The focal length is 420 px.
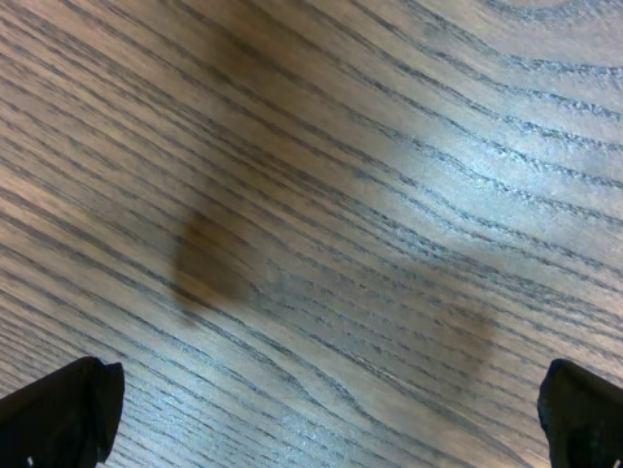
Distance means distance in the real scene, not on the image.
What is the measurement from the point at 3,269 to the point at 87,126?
0.049m

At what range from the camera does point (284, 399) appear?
123 mm

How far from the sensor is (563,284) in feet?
0.366

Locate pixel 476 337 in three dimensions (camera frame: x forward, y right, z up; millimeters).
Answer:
(116, 46, -29)

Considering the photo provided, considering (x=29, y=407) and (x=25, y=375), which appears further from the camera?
(x=25, y=375)

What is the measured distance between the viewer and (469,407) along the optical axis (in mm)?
120

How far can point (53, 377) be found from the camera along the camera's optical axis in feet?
0.259

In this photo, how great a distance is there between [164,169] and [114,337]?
52 mm

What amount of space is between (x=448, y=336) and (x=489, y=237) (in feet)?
0.097

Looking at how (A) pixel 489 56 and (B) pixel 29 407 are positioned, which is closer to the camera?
(B) pixel 29 407

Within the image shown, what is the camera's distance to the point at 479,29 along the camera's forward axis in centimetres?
10.0

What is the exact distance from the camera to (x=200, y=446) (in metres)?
0.128

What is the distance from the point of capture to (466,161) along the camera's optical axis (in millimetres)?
107

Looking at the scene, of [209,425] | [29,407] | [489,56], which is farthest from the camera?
[209,425]

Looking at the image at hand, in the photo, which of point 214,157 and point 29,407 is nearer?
point 29,407

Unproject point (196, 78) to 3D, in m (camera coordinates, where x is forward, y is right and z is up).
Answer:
(0.106, -0.029, 0.039)

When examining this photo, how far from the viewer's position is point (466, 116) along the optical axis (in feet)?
0.343

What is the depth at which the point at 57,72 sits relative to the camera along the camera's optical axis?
0.354 ft

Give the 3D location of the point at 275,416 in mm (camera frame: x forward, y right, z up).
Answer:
(125, -11, -54)

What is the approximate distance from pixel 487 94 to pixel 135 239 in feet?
0.325

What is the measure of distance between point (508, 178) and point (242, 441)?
107 millimetres

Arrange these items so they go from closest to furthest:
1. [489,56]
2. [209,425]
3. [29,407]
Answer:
1. [29,407]
2. [489,56]
3. [209,425]

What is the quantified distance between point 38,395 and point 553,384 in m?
0.100
